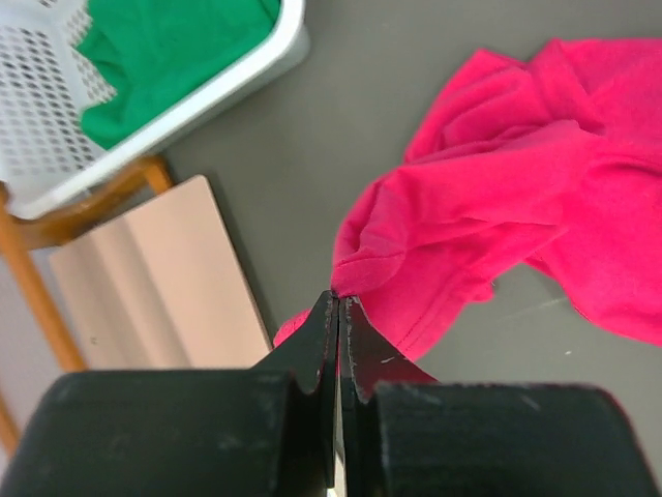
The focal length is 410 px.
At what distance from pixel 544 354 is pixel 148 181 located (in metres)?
0.417

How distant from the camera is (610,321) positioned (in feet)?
0.887

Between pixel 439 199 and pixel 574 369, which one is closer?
pixel 439 199

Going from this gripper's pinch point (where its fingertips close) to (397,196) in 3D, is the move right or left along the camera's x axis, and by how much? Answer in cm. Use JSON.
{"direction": "right", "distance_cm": 3.4}

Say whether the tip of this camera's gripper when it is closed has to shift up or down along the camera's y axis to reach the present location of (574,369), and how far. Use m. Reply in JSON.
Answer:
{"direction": "down", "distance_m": 0.074}

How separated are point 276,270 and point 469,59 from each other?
0.248 m

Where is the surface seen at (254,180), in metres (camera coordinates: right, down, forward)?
(-0.079, -0.066, 0.391)

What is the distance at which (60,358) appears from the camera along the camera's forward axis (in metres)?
0.303

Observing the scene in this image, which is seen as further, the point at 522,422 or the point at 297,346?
the point at 297,346

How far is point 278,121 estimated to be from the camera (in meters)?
0.373

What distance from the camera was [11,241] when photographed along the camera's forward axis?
11.96 inches

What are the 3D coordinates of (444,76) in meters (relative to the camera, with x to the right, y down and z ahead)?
(0.084, -0.135, 0.314)

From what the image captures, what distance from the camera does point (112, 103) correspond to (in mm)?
349

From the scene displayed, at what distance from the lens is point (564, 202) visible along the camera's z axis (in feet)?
0.886

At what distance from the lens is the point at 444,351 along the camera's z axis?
34.8 cm

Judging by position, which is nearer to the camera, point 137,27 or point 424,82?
point 424,82

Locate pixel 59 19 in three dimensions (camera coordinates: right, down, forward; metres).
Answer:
(-0.311, -0.258, 0.449)

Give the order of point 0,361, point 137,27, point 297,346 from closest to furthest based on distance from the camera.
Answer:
1. point 297,346
2. point 137,27
3. point 0,361

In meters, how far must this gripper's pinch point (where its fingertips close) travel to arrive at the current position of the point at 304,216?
0.236

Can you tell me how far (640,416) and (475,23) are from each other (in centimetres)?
32.0

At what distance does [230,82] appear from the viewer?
0.276 m

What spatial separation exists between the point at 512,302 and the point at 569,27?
203 millimetres

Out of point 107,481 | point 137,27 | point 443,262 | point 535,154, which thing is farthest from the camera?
point 137,27

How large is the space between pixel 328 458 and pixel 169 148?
418 millimetres

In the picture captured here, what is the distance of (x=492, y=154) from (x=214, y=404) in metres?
0.239

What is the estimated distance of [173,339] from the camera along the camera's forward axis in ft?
1.355

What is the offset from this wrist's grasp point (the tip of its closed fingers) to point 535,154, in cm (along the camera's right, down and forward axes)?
(11.7, -7.5, 8.9)
